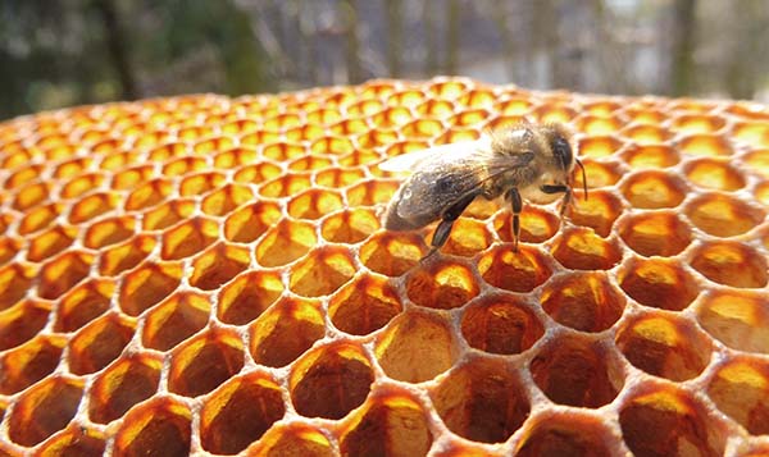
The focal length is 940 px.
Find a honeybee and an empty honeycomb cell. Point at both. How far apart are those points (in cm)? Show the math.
Honeybee: pixel (482, 176), depth ≈ 5.8 cm
Empty honeycomb cell: pixel (482, 401), depth ≈ 5.4 cm
Offset in the image plane ≈ 1.3 cm
Depth offset = 5.8 - 5.4 = 0.4 cm
Total distance = sqrt(offset in the image plane^2 + depth offset^2) = sqrt(1.3^2 + 0.4^2) = 1.4 cm
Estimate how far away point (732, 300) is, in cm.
5.4
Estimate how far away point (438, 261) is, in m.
0.059
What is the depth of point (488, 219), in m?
0.062
